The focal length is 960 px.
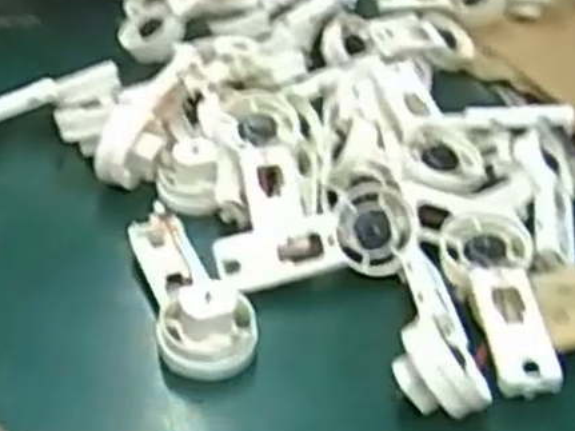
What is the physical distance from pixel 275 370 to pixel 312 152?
14.3 centimetres

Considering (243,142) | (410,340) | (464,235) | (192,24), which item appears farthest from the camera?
(192,24)

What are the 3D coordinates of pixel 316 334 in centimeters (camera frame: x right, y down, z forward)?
(1.3, 5.1, 41.0)

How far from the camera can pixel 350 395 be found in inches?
15.02

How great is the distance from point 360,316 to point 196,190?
0.359 ft

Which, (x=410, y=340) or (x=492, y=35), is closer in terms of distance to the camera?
(x=410, y=340)

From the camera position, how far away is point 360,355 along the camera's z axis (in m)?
0.40

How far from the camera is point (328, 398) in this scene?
38.2 centimetres

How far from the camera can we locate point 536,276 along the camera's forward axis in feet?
1.37

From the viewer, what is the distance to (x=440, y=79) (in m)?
0.62

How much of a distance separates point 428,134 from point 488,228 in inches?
2.82

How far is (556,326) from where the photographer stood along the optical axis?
1.270 ft

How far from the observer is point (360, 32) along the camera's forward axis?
0.58m

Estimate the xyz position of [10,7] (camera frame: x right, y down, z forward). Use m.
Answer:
(-0.210, -0.157, 0.729)

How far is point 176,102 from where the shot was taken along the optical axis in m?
0.53

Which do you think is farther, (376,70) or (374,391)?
(376,70)

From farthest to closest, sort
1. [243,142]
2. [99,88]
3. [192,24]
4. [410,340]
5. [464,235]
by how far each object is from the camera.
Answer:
1. [192,24]
2. [99,88]
3. [243,142]
4. [464,235]
5. [410,340]

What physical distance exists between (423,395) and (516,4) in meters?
0.38

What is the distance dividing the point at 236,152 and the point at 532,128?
154 mm

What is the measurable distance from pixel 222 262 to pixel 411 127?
123 mm

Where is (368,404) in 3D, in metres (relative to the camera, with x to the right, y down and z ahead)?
(0.032, 0.075, 0.376)

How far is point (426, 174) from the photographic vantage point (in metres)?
0.45

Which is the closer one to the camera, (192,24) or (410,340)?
(410,340)
